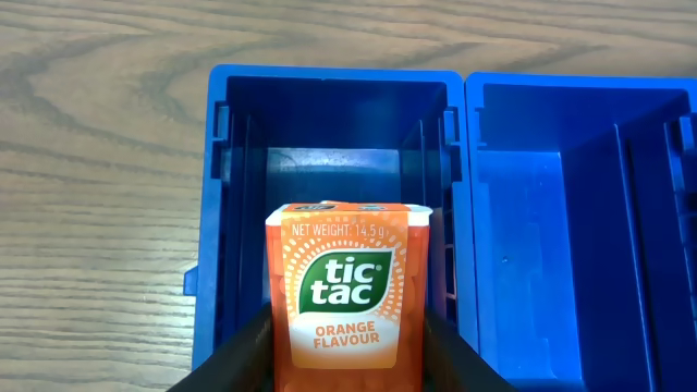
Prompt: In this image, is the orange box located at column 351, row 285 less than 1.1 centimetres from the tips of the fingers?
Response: nope

